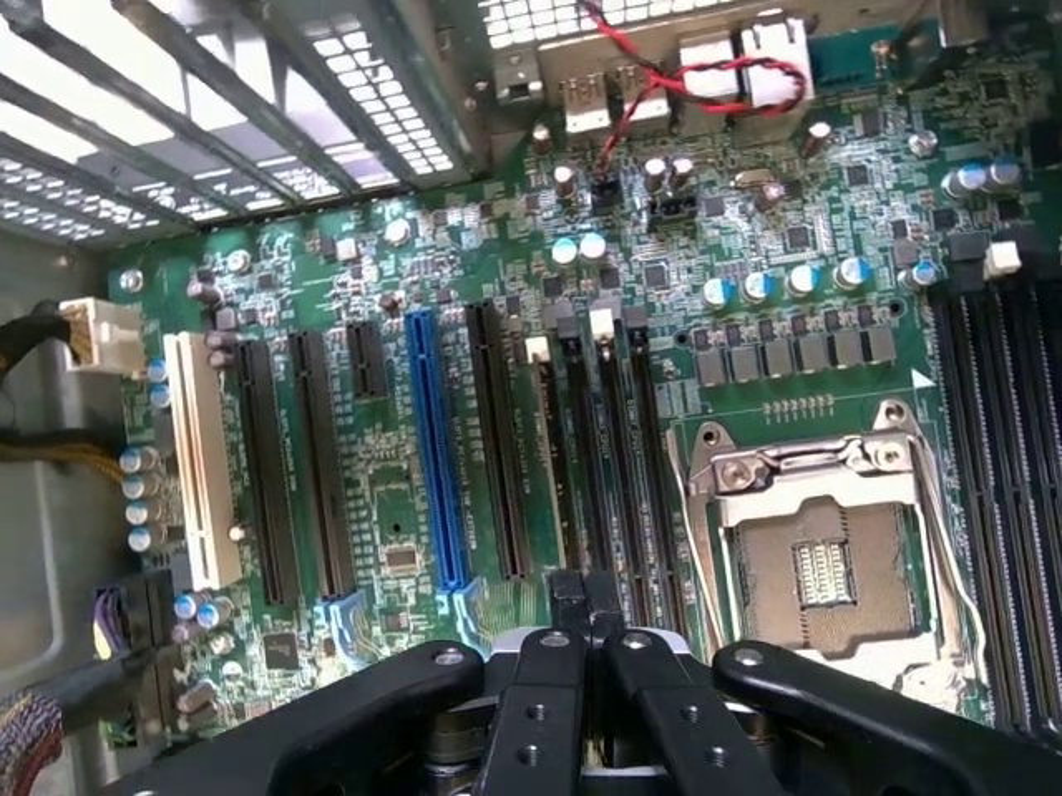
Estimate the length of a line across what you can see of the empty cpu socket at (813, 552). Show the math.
True size ≈ 6.6 cm
Endpoints: (719, 568), (934, 533)
Apparent size = sqrt((934 - 719)^2 + (568 - 533)^2) = 218 px
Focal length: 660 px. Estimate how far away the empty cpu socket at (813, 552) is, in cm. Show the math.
Depth = focal length * true size / apparent size = 660 * 6.6 / 218 = 20.0 cm
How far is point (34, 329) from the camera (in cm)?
17.9
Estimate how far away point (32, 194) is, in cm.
18.4
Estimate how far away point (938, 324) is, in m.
0.20
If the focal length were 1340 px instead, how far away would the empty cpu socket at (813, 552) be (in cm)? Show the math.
Depth = focal length * true size / apparent size = 1340 * 6.6 / 218 = 40.6 cm
